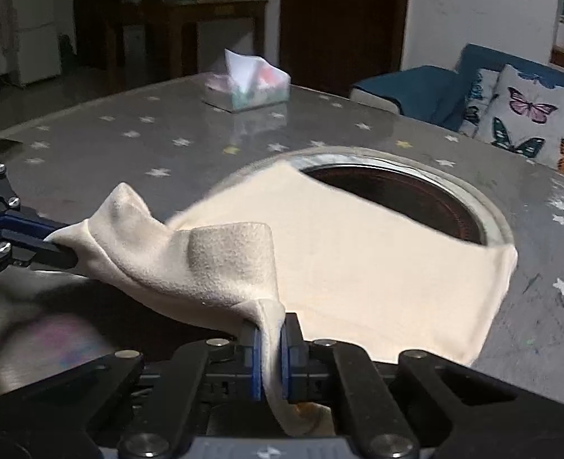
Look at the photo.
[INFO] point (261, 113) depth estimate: 66.7 cm.
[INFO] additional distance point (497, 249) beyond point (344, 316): 7.2 cm.
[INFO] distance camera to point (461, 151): 57.8 cm.
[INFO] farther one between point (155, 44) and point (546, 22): Point (155, 44).
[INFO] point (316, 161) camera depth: 51.9 cm.
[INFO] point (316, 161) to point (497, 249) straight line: 25.1 cm.
